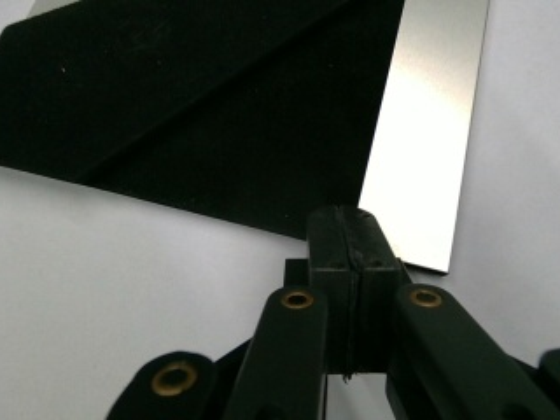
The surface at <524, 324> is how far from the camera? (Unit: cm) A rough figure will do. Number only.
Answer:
14
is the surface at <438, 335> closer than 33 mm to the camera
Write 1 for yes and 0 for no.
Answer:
0
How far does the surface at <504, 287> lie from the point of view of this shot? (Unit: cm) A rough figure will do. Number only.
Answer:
14
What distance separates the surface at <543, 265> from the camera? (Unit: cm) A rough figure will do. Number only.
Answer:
14
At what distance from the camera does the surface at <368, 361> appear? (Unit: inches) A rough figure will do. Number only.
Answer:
3
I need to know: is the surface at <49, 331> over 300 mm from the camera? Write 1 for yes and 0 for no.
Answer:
0
